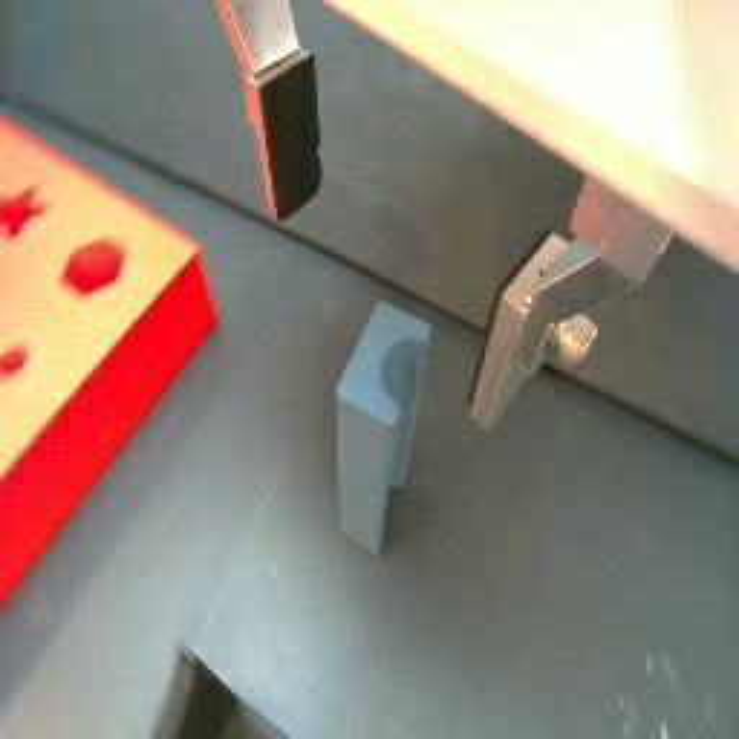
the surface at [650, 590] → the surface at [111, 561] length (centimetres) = 27.9
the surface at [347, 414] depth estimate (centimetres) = 16.5
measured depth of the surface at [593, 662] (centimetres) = 21.5
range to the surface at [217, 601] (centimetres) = 22.4
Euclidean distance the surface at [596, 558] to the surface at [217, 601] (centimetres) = 19.7
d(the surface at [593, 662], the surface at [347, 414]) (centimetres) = 15.8
